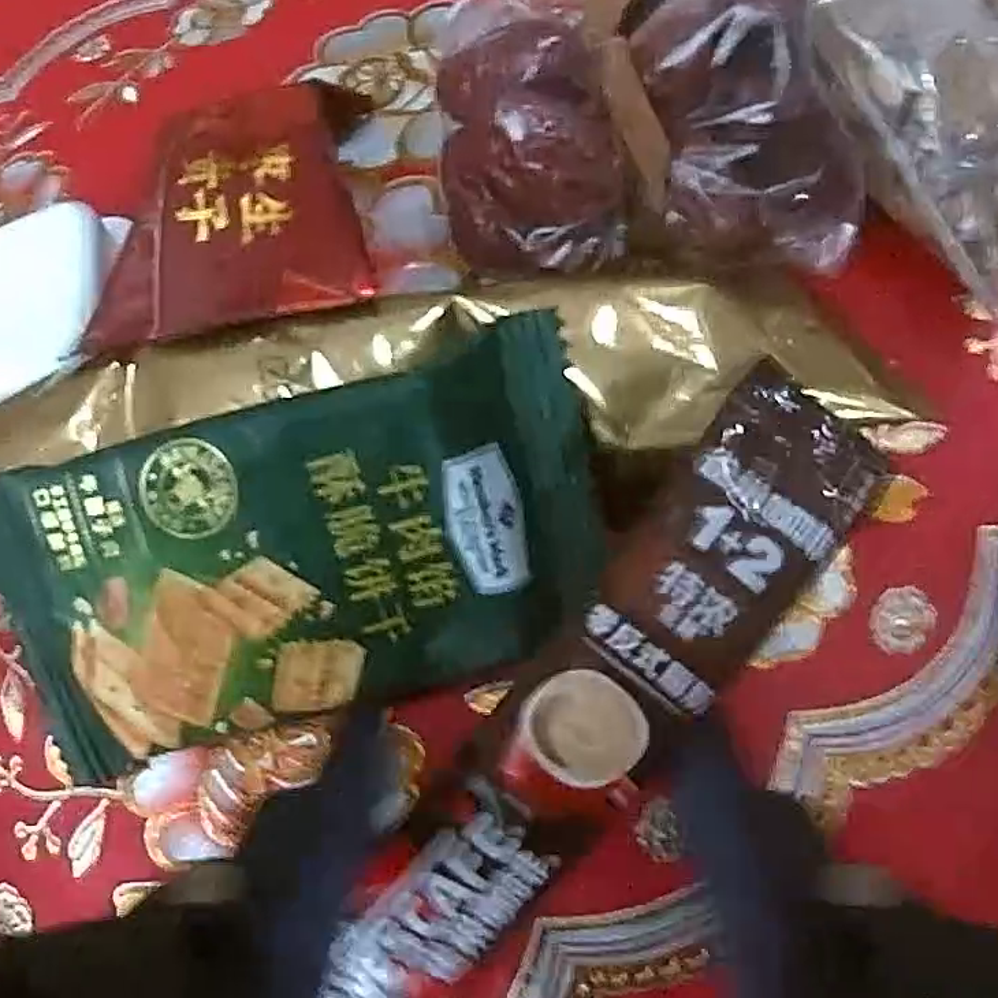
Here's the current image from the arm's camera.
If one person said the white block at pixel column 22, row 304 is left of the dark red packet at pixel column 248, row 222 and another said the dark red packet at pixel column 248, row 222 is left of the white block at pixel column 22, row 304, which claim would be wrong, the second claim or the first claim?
the second claim
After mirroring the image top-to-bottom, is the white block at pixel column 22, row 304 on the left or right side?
left
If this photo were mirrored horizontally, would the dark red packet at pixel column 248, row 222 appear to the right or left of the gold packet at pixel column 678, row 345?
right
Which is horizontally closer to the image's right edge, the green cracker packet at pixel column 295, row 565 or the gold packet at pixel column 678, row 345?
the gold packet
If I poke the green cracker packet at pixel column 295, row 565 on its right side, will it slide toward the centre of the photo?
no
